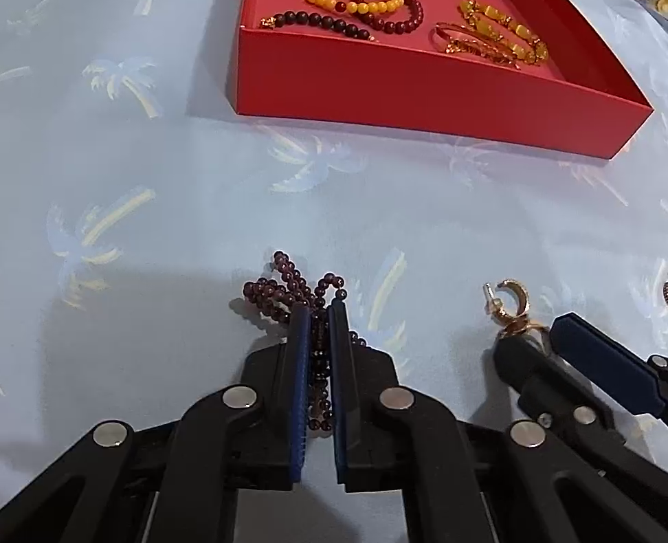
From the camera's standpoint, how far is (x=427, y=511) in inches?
2.20

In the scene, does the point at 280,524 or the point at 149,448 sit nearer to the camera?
the point at 149,448

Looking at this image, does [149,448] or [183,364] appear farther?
[183,364]

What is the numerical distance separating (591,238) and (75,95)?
0.877 ft

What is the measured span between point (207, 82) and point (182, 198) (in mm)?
73

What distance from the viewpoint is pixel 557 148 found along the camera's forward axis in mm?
215

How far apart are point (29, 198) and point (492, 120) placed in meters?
0.216

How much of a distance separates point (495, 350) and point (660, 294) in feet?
0.407

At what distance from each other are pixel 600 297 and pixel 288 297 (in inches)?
5.70

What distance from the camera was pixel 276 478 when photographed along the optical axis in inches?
2.80

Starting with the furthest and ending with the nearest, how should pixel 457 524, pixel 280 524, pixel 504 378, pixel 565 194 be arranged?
pixel 565 194 > pixel 504 378 > pixel 280 524 > pixel 457 524

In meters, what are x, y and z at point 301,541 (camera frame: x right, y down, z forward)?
(-0.009, 0.083, 0.110)

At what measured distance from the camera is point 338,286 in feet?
0.478

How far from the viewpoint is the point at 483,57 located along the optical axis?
0.250 metres

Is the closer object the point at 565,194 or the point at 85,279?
the point at 85,279

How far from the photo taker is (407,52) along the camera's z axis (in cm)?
15.3

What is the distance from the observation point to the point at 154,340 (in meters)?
0.128

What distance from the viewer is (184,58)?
0.619 feet

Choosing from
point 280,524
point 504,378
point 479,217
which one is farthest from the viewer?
point 479,217

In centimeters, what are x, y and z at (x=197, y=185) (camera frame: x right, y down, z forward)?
(-5.3, -3.3, 15.6)

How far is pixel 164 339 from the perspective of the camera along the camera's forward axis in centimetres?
12.9

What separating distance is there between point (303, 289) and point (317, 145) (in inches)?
2.74

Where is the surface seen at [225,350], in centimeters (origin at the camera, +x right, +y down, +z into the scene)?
(-3.4, 2.6, 13.2)
